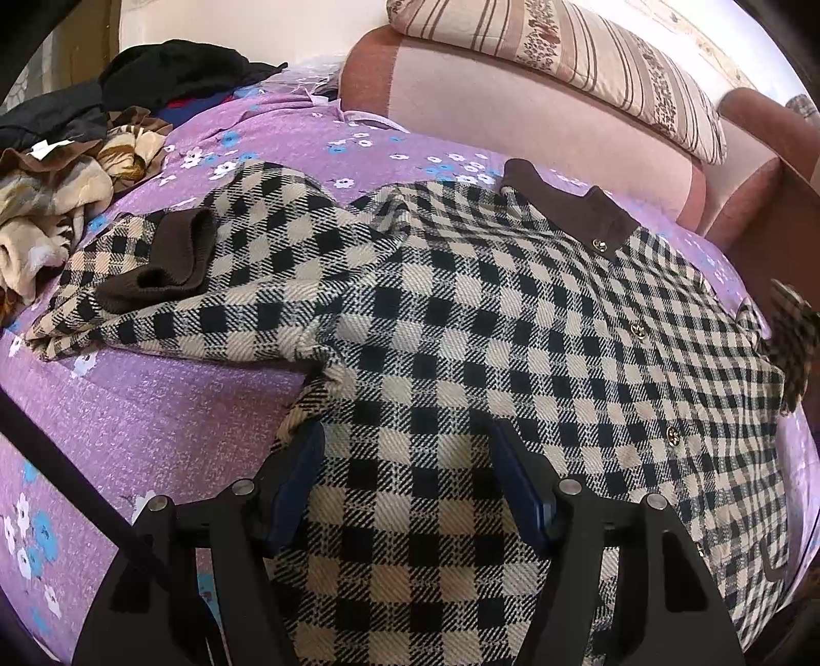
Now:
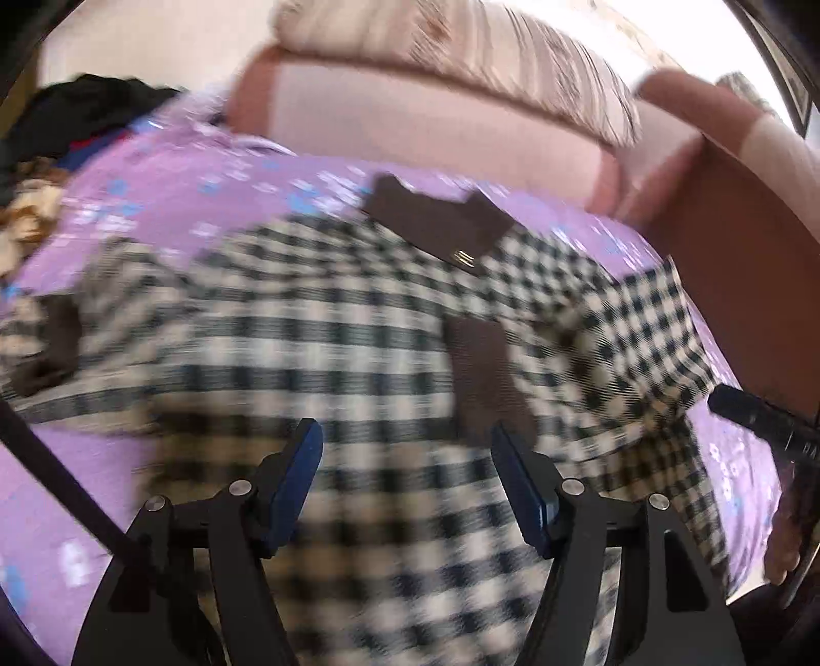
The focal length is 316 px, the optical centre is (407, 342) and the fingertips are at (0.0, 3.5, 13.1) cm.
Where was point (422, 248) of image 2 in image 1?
[565, 230]
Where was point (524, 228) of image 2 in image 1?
[642, 227]
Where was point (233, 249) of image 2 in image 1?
[399, 196]
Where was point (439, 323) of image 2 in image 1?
[595, 294]
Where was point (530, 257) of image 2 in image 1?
[649, 256]
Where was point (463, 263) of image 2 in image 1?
[598, 250]
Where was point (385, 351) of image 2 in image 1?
[563, 310]
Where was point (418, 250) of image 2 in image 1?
[562, 232]
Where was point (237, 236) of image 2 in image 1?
[399, 187]
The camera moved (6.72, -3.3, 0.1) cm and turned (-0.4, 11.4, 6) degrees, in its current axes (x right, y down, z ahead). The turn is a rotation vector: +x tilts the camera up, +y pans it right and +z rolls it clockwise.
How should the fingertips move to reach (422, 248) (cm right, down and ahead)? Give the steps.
Match in image 1: (565, 230)
Lens distortion: too large to triangulate
Depth by eye ≈ 27.0 cm
Right of the camera ≈ 1.3 cm
Down from the camera ≈ -8.3 cm
From the fingertips = (right, down, depth) - fingertips = (1.3, -8.3, 27.0) - (0.0, 3.5, 13.1) = (1.3, -11.8, 13.9) cm
Between the fingers? no
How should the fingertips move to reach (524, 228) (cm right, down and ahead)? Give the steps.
Match in image 1: (642, 227)
Lens distortion: too large to triangulate
Depth by eye ≈ 30.9 cm
Right of the camera ≈ 12.6 cm
Down from the camera ≈ -12.3 cm
From the fingertips = (right, down, depth) - fingertips = (12.6, -12.3, 30.9) - (0.0, 3.5, 13.1) = (12.6, -15.8, 17.8) cm
Between the fingers? no
